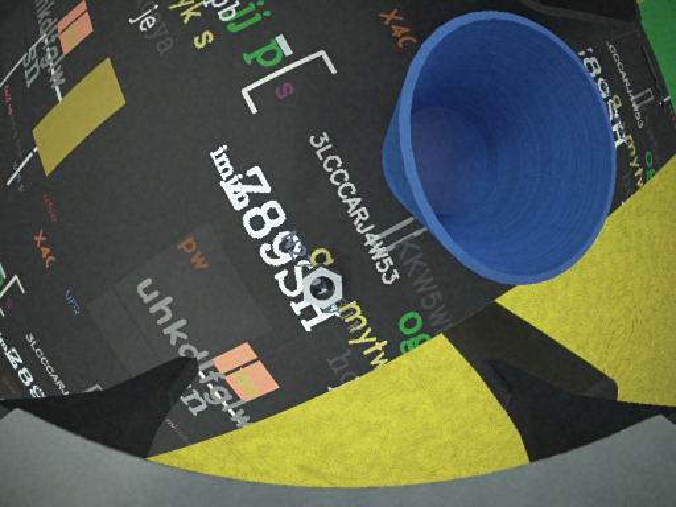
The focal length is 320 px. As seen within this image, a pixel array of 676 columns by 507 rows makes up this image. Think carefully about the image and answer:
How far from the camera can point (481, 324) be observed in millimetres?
357

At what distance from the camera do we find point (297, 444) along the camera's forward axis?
1252 mm

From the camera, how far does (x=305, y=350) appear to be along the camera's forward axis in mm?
174

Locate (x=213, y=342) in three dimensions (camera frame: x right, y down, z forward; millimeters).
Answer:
(-71, 51, 168)

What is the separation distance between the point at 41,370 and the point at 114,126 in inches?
7.77

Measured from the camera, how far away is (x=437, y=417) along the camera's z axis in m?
1.29

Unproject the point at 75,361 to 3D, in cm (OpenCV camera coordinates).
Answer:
(-18.5, 7.6, 16.3)

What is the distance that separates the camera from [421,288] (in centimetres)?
17.3

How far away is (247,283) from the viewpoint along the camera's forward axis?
163 millimetres

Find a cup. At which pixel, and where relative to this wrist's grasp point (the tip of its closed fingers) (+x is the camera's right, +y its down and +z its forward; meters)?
(503, 148), offset (0.085, -0.093, 0.044)

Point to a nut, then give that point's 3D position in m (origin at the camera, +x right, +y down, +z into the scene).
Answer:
(328, 296), at (-0.005, 0.022, 0.162)

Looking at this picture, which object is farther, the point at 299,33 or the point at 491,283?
the point at 491,283

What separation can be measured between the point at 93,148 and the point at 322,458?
5.038ft

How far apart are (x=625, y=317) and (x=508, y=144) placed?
2.05m

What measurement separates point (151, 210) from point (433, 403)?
1414 mm

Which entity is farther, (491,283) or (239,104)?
(491,283)

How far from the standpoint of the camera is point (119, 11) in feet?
0.40

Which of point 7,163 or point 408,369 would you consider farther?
point 408,369

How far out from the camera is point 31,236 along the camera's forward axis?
14.4 cm
